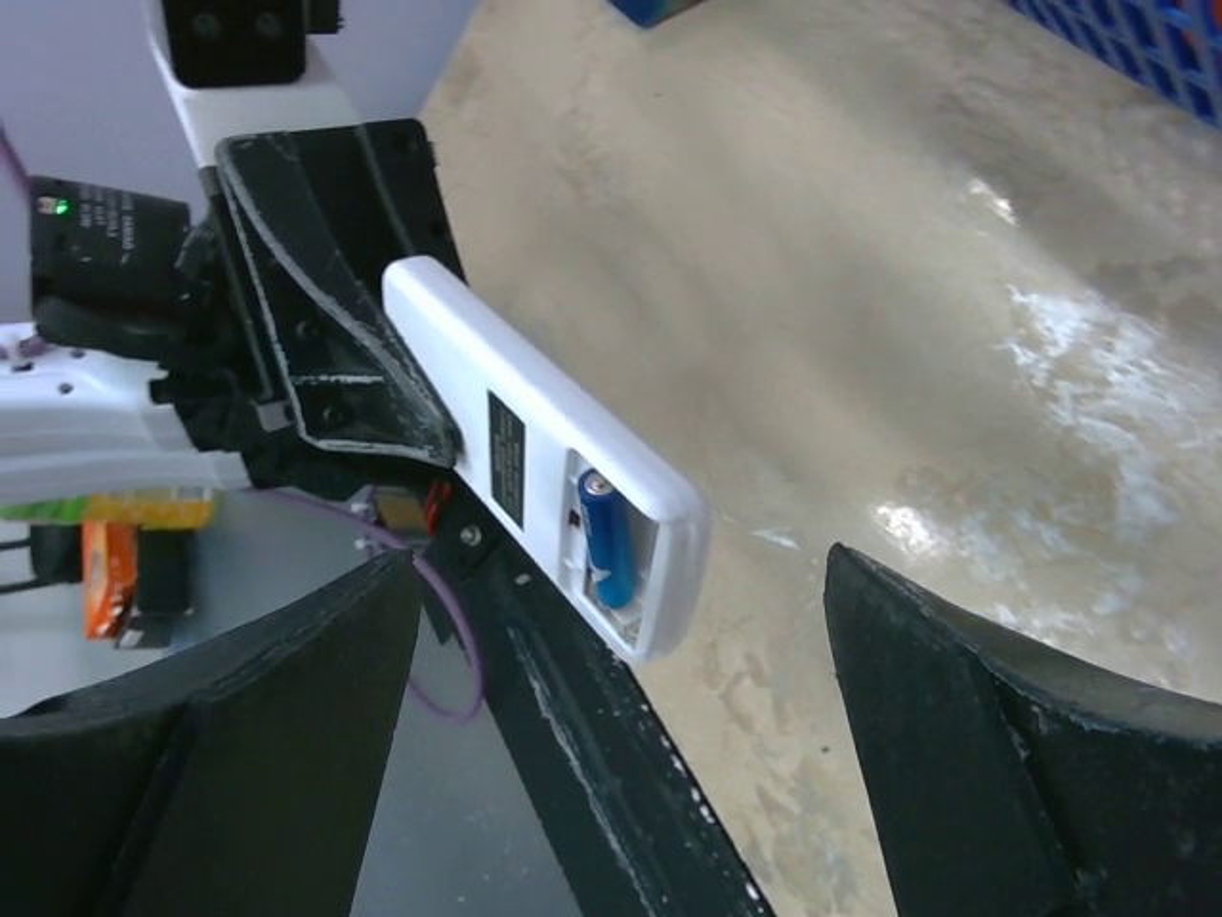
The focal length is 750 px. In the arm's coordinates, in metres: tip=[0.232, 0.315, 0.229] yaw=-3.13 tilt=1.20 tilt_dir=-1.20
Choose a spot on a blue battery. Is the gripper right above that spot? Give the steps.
Blue battery: at (604, 507)
Going straight down, the gripper lands at: (655, 563)
Gap right in the picture ≈ -0.009 m
Gap up in the picture ≈ 0.012 m
Picture right, in the arm's axes = (cos(yaw), sin(yaw)) = (cos(-3.13), sin(-3.13)) = (-1.000, -0.012)
Picture up, in the arm's axes = (-sin(yaw), cos(yaw)) = (0.012, -1.000)
Move = gap right × picture right + gap up × picture up = -0.009 × (-1.000, -0.012) + 0.012 × (0.012, -1.000) = (0.009, -0.012) m
Target = tip + move = (0.232, 0.315) + (0.009, -0.012) = (0.241, 0.303) m
Distance to move = √(0.009² + (-0.012)²) = 0.015 m
Lined up (within 0.02 m)? 0.015 < 0.02, so yes
